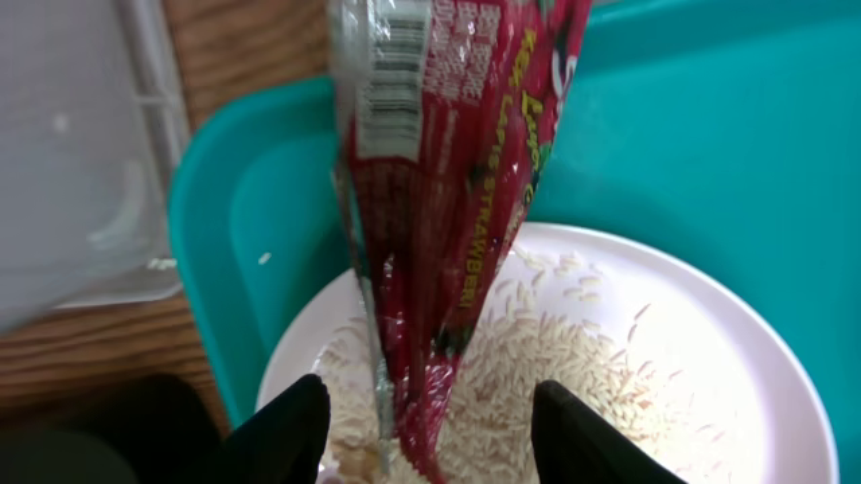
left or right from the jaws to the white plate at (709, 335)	right
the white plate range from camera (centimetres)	13.0
